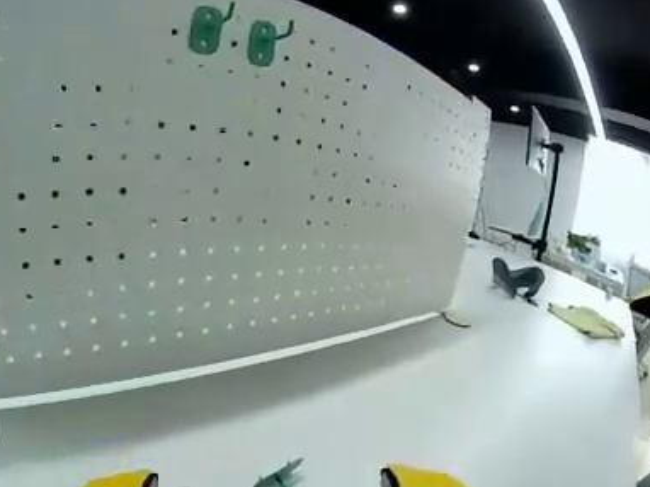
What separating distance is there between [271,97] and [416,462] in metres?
0.332

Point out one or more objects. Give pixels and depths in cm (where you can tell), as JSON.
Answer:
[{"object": "white perforated mounting plate", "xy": [203, 177], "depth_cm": 27.5}, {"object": "yellowish cloth", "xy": [586, 320]}, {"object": "white table", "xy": [475, 399], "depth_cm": 36.7}]

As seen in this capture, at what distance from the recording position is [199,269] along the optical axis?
29.2cm

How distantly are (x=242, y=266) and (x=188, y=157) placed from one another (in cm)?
11.2

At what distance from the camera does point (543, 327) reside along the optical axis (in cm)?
68.4

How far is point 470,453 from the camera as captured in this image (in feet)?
0.889

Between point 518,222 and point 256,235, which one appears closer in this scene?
point 256,235

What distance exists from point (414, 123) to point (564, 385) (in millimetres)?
432

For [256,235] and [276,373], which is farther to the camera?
[276,373]

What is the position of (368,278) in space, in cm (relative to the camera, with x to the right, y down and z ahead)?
(5.5, 4.3, 44.9)

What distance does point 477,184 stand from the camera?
59.1 centimetres

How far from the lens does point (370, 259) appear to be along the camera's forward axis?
0.441 meters

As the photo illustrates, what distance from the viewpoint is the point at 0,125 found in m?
0.158

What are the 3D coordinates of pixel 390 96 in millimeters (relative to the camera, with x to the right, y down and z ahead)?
(81, -173, 393)

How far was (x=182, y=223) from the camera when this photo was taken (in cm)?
27.4

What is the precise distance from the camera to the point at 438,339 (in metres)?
0.514

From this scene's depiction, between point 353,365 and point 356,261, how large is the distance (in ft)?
0.396

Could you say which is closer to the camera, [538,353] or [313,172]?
[313,172]
